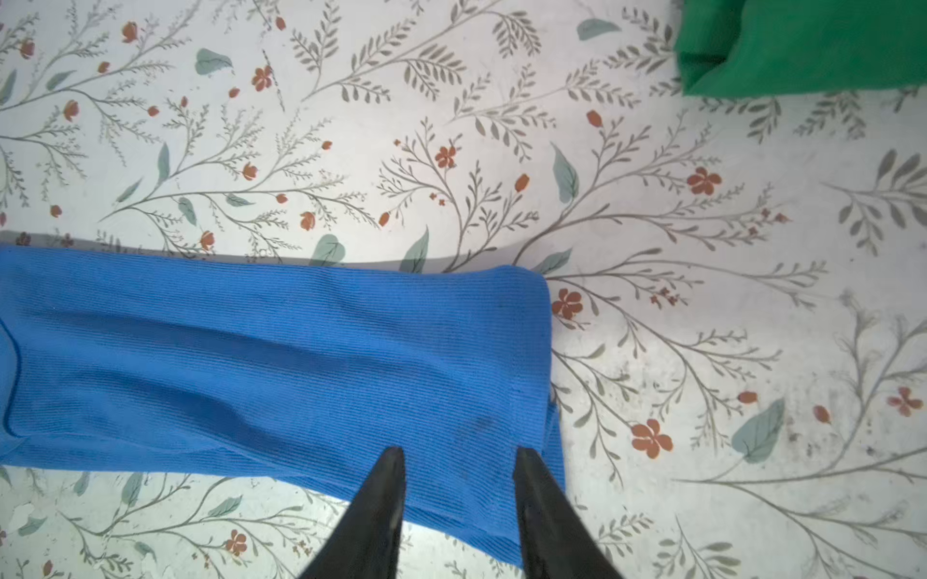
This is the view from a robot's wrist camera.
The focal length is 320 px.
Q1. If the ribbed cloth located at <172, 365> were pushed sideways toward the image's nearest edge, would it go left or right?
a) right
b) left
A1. b

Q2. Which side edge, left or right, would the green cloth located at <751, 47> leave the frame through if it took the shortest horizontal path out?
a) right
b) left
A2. a

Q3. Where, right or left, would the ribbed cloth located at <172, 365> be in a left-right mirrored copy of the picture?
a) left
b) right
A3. b

